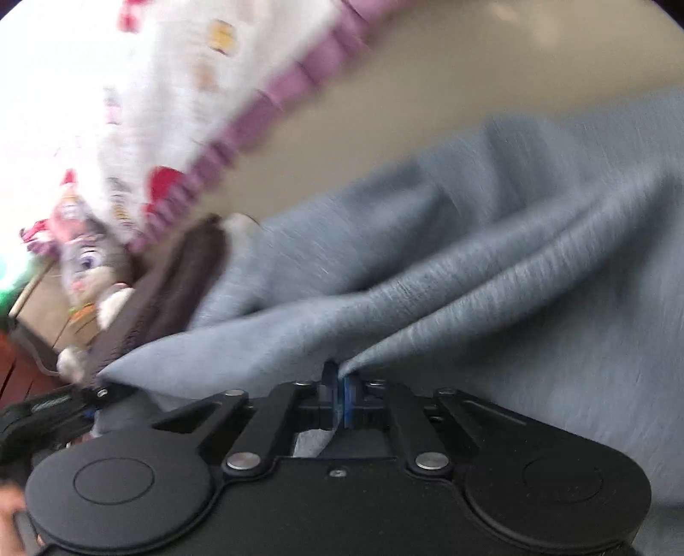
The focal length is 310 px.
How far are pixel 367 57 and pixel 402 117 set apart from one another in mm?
72

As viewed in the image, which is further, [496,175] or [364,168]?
[364,168]

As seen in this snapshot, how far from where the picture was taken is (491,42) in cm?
19.7

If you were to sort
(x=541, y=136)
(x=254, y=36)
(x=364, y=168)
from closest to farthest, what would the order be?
(x=541, y=136) < (x=254, y=36) < (x=364, y=168)

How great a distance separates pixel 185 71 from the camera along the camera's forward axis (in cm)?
28.6

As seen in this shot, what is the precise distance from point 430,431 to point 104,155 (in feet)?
1.964

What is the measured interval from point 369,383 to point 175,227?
1.679 feet

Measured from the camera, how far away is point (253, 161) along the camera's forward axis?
14.67 inches

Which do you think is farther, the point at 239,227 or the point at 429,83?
the point at 239,227

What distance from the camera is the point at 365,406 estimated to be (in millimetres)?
88

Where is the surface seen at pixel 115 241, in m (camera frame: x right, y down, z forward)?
(-0.483, -0.102, 0.566)

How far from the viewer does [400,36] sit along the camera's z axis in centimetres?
22.2

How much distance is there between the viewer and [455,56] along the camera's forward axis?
22.1 cm

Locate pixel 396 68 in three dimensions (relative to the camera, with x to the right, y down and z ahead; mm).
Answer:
(56, -209, 248)

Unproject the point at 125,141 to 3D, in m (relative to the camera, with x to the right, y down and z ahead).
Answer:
(-0.328, -0.226, 0.374)

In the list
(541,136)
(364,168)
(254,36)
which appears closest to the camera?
(541,136)

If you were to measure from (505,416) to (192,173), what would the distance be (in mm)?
464

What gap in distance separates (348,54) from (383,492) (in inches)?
12.99

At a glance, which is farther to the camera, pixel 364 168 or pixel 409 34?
pixel 364 168

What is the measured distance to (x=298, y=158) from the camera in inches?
14.06

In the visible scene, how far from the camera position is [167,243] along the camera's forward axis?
53.6cm

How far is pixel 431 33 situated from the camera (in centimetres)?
21.0

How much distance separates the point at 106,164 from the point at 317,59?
0.411 metres
